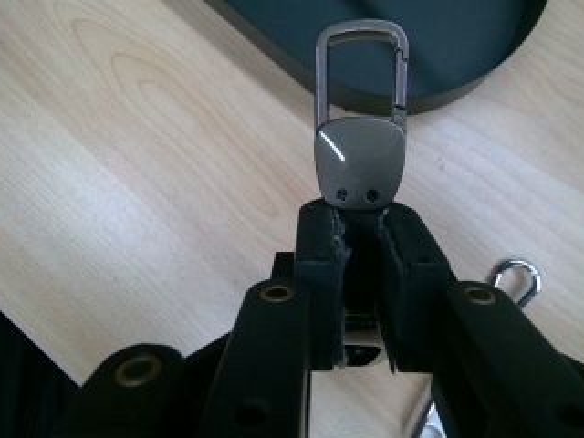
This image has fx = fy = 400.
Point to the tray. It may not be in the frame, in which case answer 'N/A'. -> [455, 37]
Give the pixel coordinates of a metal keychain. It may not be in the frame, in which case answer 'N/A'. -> [360, 159]
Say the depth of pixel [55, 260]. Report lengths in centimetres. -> 22
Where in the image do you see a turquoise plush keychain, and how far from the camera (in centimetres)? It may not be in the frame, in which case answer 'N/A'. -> N/A
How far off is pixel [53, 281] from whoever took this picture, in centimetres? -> 22
